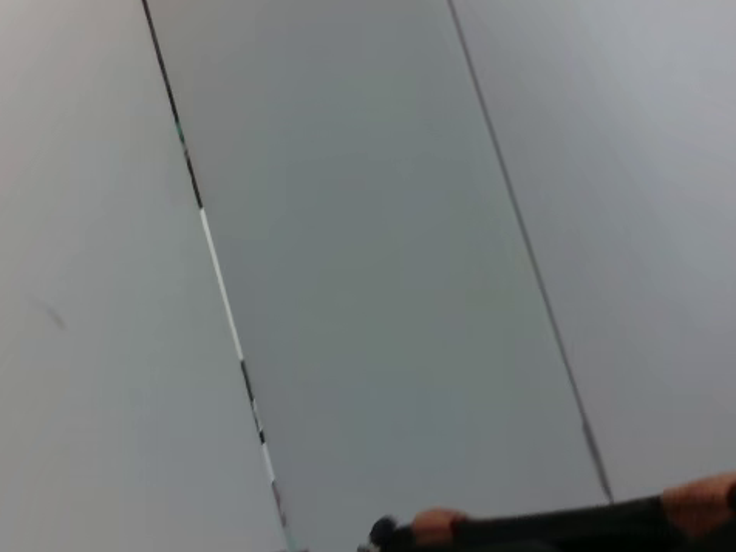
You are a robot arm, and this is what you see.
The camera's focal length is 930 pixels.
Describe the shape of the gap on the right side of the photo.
It is a long, thin, nearly straight line that runs at a slant.
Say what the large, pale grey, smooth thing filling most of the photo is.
It looks like a plain surface made of flat panels with narrow gaps between them.
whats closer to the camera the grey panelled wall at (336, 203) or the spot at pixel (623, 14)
the spot at pixel (623, 14)
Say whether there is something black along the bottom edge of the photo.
Yes, at the bottom right.
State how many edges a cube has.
Twelve edges.
